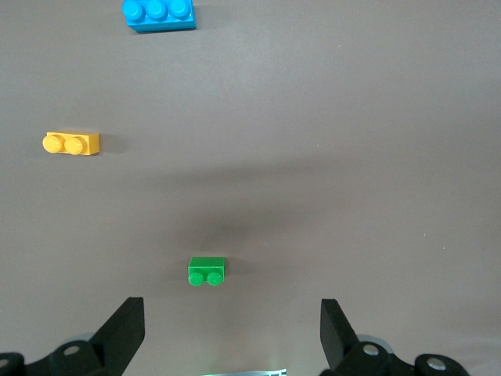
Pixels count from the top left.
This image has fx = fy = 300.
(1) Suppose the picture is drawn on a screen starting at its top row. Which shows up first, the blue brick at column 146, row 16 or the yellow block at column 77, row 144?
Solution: The blue brick
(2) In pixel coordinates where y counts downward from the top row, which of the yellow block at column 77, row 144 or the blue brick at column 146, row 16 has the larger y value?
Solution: The yellow block
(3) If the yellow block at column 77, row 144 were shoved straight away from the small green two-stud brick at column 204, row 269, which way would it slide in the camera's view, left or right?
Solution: Left
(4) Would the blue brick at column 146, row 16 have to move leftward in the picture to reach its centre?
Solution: No
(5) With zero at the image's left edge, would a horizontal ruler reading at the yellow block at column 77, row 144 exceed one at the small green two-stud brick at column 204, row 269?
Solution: No
